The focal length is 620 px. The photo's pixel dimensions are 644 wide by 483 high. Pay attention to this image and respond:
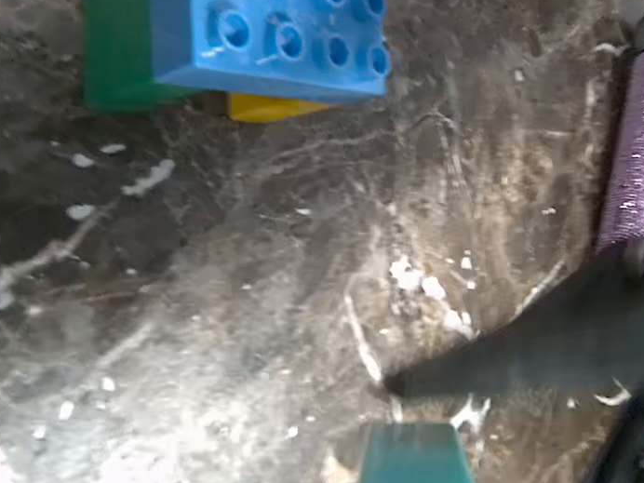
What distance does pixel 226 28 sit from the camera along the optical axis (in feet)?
0.483

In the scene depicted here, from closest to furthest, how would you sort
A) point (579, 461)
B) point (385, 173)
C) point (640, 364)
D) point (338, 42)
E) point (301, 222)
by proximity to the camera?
point (640, 364) < point (338, 42) < point (301, 222) < point (385, 173) < point (579, 461)

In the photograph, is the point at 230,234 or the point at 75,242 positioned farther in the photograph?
the point at 230,234

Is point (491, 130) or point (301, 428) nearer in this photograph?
point (301, 428)

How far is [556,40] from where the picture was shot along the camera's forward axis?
0.379m

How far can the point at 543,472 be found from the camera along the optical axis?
1.145ft

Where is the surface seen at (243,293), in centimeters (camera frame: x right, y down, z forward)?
(-2.5, 1.5, 21.9)

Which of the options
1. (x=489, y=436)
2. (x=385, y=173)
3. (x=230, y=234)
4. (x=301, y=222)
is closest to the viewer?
(x=230, y=234)

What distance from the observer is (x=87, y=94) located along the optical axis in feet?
0.600

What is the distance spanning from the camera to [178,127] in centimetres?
20.4

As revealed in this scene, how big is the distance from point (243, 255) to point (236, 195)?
0.019m

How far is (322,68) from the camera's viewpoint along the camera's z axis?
16.4 centimetres

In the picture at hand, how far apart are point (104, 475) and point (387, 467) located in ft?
0.409

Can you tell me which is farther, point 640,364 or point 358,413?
point 358,413

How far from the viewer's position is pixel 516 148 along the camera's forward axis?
0.341 metres

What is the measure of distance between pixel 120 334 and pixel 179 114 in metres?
0.065

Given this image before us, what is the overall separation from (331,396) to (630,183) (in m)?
0.268

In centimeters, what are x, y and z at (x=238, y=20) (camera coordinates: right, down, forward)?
(-1.9, -4.9, 14.6)

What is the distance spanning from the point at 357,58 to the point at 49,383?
0.115 meters

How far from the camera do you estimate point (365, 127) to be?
0.854 ft

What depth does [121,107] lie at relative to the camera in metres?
0.188

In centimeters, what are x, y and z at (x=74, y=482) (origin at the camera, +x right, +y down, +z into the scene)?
(-6.4, 5.9, 18.3)

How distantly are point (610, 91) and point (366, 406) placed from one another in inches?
12.17
